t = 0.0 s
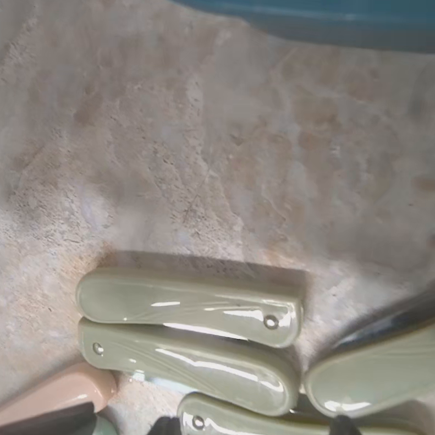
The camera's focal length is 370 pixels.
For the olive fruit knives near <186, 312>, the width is 0.022 m.
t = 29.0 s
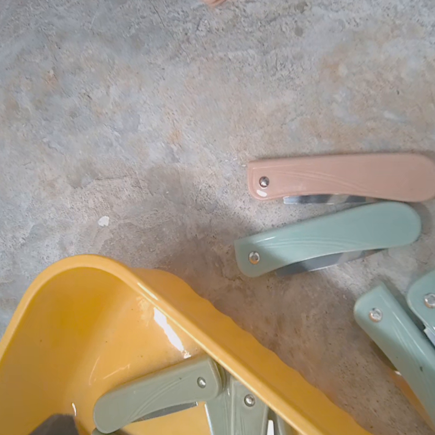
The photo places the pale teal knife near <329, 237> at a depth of 0.196 m.
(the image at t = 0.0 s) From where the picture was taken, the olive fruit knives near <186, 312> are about 0.156 m away.
